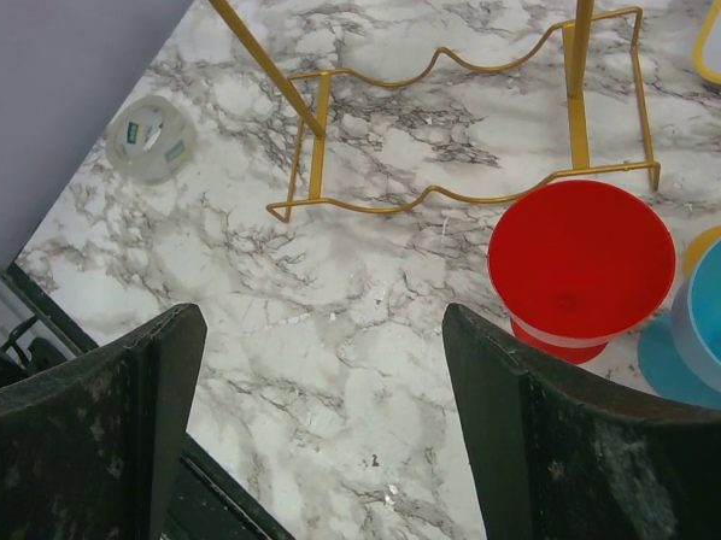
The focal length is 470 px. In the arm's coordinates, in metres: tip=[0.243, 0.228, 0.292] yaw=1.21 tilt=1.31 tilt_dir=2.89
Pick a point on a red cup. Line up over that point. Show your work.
Red cup: pixel (580, 253)
Spot straight below the gripper: (460, 405)
Error right in the image ~ 0.097 m
Error up in the image ~ 0.069 m
Image right, in the arm's axes = (cos(yaw), sin(yaw)) = (cos(1.21), sin(1.21)) = (0.353, 0.936)
Image up, in the arm's axes = (-sin(yaw), cos(yaw)) = (-0.936, 0.353)
Move = error right * image right + error up * image up = 0.097 * (0.353, 0.936) + 0.069 * (-0.936, 0.353) = (-0.030, 0.115) m
Goal = tip + move = (0.243, 0.228) + (-0.030, 0.115) = (0.213, 0.343) m
Length of the move = sqrt((-0.030)**2 + 0.115**2) = 0.119 m
Lined up already (within 0.02 m)? 0.119 >= 0.02, so no
